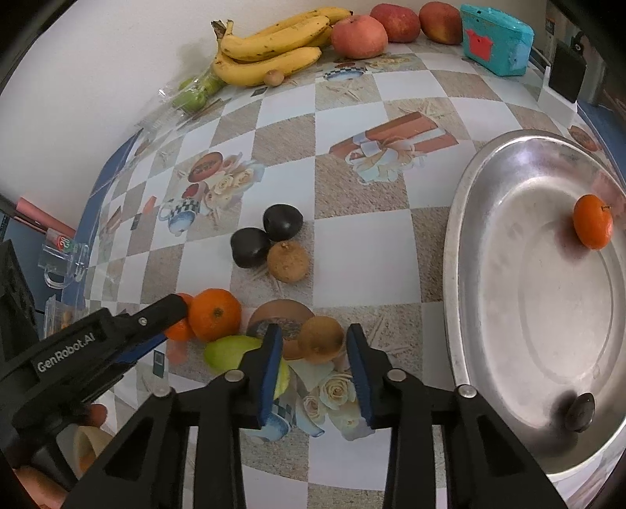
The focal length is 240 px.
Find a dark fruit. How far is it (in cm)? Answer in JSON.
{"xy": [281, 219], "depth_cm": 15.1}
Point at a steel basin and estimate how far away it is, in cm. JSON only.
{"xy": [516, 267], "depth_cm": 11.0}
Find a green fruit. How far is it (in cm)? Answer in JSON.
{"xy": [222, 354], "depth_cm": 12.3}
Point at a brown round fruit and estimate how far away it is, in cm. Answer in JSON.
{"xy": [320, 338], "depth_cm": 12.1}
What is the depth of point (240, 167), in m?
0.211
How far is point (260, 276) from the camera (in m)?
0.168
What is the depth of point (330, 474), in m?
0.111
